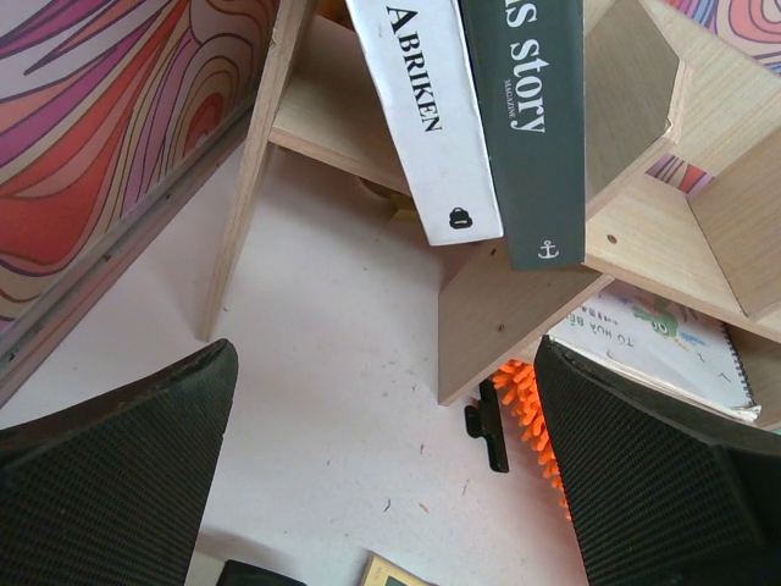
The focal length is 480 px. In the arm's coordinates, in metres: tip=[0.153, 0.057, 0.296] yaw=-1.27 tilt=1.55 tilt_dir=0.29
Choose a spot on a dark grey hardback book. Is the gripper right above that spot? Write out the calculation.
Dark grey hardback book: at (525, 43)
Spot straight below the gripper: (227, 536)
Error right in the image ≈ 0.025 m
Error up in the image ≈ 0.094 m
Image right, in the arm's axes = (cos(yaw), sin(yaw)) = (cos(-1.27), sin(-1.27)) = (0.296, -0.955)
Image up, in the arm's axes = (-sin(yaw), cos(yaw)) = (0.955, 0.296)
Move = error right × image right + error up × image up = 0.025 × (0.296, -0.955) + 0.094 × (0.955, 0.296) = (0.097, 0.004) m
Target = tip + move = (0.153, 0.057) + (0.097, 0.004) = (0.250, 0.061) m
Distance to move = √(0.097² + 0.004²) = 0.097 m
Lined up (within 0.02 m)? 0.097 ≥ 0.02, so no
